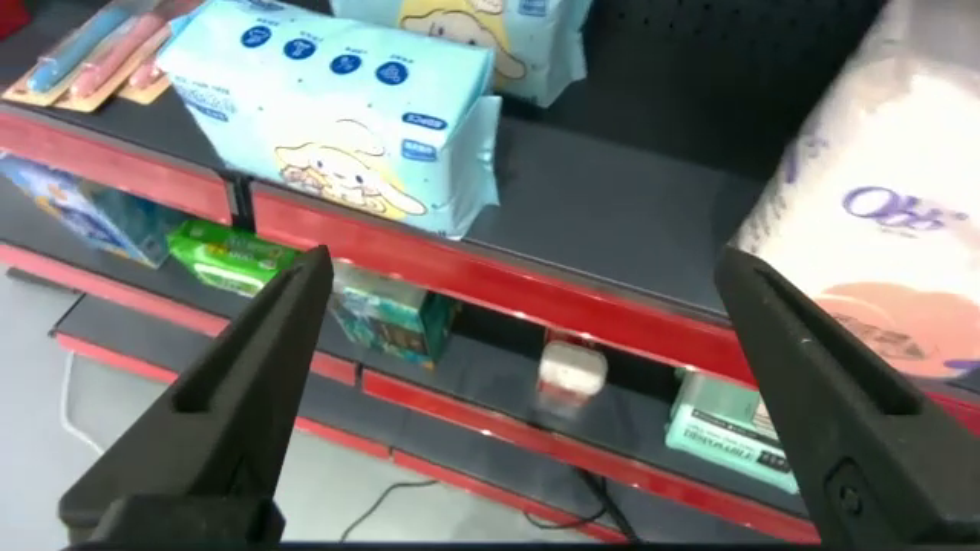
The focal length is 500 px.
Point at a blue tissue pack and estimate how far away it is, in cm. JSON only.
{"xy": [342, 107], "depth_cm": 28.8}
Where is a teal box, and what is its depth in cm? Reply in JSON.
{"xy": [120, 222], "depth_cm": 68.7}
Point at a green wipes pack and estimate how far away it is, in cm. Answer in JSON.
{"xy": [233, 260], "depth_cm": 68.8}
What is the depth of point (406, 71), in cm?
29.9
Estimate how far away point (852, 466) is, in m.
0.08
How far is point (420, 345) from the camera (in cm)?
64.3
